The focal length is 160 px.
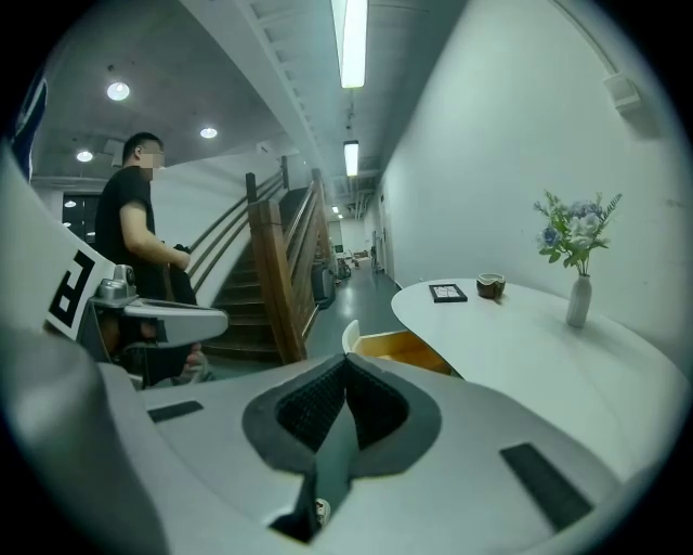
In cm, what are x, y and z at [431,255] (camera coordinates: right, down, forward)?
(82.7, -19.5, 143.9)

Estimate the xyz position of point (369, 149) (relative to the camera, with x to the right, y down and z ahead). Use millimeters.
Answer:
(460, -2306, 2520)

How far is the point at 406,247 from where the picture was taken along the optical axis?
85.36 inches

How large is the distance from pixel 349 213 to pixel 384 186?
1.818 metres

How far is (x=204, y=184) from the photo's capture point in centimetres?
174.2

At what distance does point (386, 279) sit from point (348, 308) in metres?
1.613

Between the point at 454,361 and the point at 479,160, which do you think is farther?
the point at 479,160

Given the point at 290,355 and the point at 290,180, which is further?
the point at 290,180

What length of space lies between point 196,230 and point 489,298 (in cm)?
281.1

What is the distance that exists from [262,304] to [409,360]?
1.623m

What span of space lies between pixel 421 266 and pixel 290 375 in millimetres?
1867

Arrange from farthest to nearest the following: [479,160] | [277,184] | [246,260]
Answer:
1. [277,184]
2. [246,260]
3. [479,160]

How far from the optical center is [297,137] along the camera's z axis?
165.5cm

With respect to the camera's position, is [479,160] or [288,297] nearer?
[479,160]

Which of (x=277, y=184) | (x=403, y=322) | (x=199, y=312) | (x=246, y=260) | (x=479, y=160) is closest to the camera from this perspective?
(x=199, y=312)

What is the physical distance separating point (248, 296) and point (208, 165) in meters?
2.123

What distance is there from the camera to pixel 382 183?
3.027 metres

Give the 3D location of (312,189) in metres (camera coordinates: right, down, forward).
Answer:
(-0.501, -1.354, 2.354)

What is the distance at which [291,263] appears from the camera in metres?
1.344

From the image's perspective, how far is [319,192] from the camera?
9.132 ft

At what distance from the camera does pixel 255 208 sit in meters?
0.891

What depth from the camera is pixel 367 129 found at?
6.343 feet

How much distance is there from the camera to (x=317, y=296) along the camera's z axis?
240.4 cm
